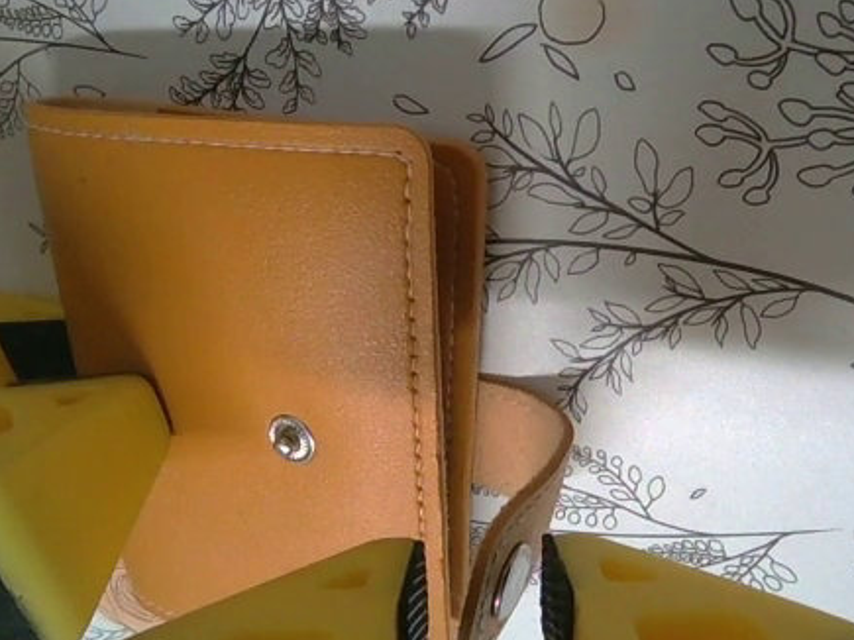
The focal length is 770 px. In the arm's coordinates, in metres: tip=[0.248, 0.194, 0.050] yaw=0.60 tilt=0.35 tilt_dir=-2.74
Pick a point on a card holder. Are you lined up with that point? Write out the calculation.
Card holder: at (283, 269)
Spot straight below the gripper: (544, 443)
Offset right in the picture ≈ -0.038 m
Offset up in the picture ≈ 0.027 m
Picture right, in the arm's axes = (cos(yaw), sin(yaw)) = (cos(0.60), sin(0.60)) = (0.825, 0.565)
Picture up, in the arm's axes = (-sin(yaw), cos(yaw)) = (-0.565, 0.825)
Move = offset right × picture right + offset up × picture up = -0.038 × (0.825, 0.565) + 0.027 × (-0.565, 0.825) = (-0.047, 0.001) m
Goal = tip + move = (0.248, 0.194) + (-0.047, 0.001) = (0.201, 0.195) m
Length of the move = √((-0.047)² + 0.001²) = 0.047 m
Lined up (within 0.02 m)? 0.047 ≥ 0.02, so no
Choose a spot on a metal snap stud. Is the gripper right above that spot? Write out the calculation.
Metal snap stud: at (293, 440)
Spot straight below the gripper: (544, 443)
Offset right in the picture ≈ -0.040 m
Offset up in the picture ≈ -0.003 m
Picture right, in the arm's axes = (cos(yaw), sin(yaw)) = (cos(0.60), sin(0.60)) = (0.825, 0.565)
Picture up, in the arm's axes = (-sin(yaw), cos(yaw)) = (-0.565, 0.825)
Move = offset right × picture right + offset up × picture up = -0.040 × (0.825, 0.565) + (-0.003) × (-0.565, 0.825) = (-0.031, -0.025) m
Goal = tip + move = (0.248, 0.194) + (-0.031, -0.025) = (0.217, 0.169) m
Length of the move = √((-0.031)² + (-0.025)²) = 0.040 m
Lined up (within 0.02 m)? 0.040 ≥ 0.02, so no
